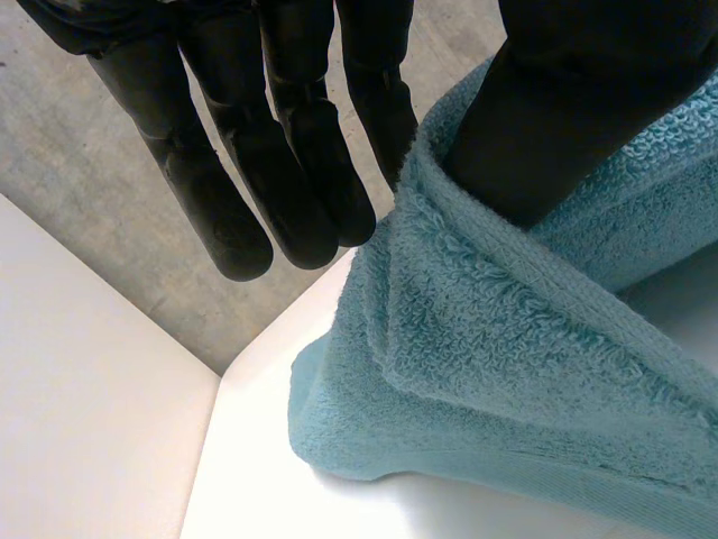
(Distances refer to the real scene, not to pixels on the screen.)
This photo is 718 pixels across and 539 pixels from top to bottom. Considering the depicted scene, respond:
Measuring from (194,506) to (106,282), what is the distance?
13.73 inches

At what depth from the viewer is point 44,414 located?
0.370 metres

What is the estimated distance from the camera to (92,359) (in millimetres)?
465

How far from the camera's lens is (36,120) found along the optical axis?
0.554 m

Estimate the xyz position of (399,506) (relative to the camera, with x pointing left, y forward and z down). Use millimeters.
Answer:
(-21, 228, 122)

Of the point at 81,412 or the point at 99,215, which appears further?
the point at 99,215

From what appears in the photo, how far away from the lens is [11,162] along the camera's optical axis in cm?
56.0

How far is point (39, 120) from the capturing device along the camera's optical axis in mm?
555

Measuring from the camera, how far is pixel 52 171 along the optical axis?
57.1 cm

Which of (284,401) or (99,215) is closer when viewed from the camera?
(284,401)

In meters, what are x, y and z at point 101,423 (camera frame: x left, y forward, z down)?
(0.243, 0.410, 0.141)

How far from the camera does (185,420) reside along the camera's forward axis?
512 mm

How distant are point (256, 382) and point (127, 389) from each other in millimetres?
138

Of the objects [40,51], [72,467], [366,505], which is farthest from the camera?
[40,51]

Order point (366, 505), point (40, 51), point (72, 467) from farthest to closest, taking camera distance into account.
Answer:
point (40, 51)
point (72, 467)
point (366, 505)

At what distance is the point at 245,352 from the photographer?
25.85 inches

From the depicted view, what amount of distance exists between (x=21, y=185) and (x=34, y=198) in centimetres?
2.0

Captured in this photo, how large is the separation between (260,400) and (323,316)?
0.124m

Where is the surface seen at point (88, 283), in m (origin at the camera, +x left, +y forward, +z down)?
(0.353, 0.567, 0.013)

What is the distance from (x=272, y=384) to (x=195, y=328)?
8.98 inches

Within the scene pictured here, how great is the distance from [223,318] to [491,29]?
0.572 m

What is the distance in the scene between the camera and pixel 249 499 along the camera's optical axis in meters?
0.337

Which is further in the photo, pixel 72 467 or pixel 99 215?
pixel 99 215
